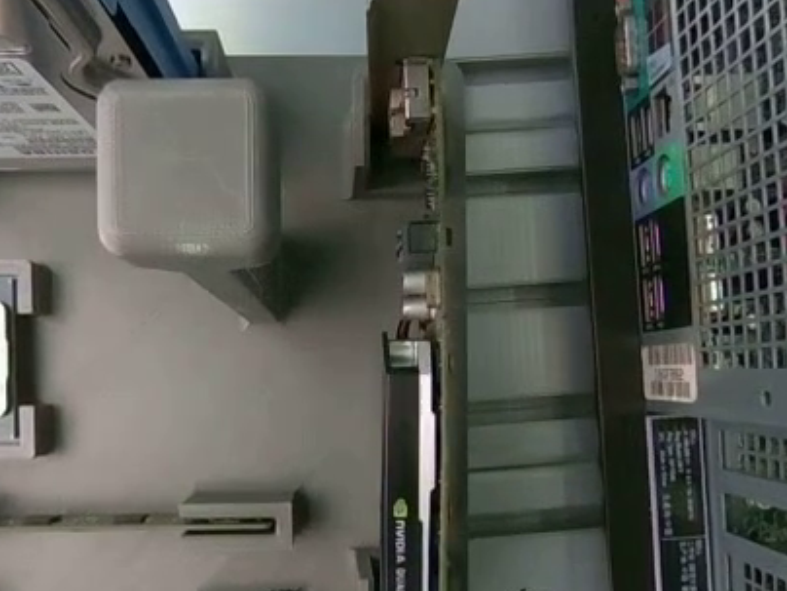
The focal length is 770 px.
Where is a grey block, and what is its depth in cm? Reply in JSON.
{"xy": [186, 172], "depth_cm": 12.3}
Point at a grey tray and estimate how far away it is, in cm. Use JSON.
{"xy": [133, 424], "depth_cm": 26.3}
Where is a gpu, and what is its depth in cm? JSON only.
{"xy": [408, 482], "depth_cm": 19.0}
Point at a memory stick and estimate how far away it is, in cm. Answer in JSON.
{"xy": [63, 523], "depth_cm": 25.0}
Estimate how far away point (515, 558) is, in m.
0.273
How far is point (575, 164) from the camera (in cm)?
26.9
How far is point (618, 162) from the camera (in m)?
0.251
